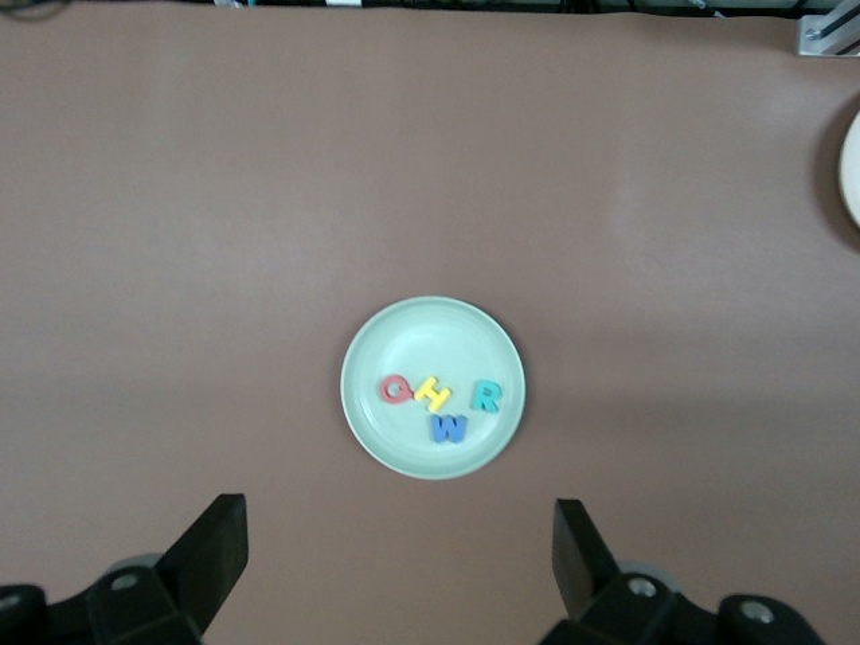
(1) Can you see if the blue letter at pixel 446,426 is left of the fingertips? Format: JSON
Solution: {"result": false}
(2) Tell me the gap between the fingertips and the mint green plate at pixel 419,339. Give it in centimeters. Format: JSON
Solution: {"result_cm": 42.3}
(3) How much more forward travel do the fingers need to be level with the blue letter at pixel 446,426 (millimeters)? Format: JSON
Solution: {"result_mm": 413}
